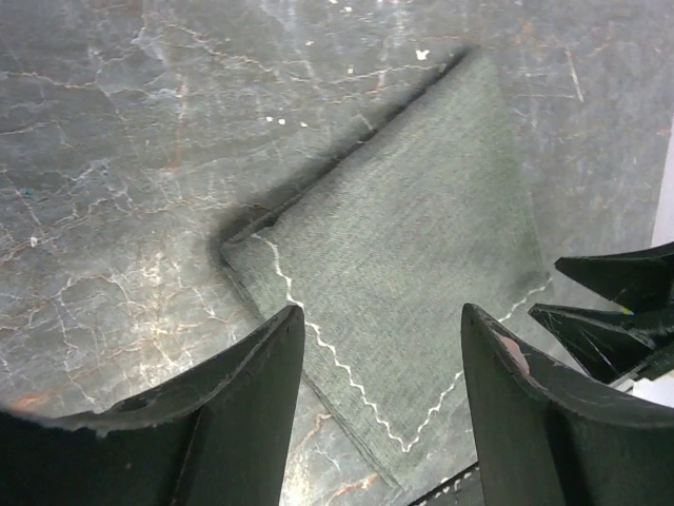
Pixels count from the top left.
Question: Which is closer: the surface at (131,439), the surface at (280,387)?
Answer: The surface at (131,439).

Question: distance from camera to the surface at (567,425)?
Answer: 0.057 m.

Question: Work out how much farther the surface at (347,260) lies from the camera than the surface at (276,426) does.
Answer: 0.172 m.

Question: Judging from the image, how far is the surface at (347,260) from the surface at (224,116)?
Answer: 0.109 m.

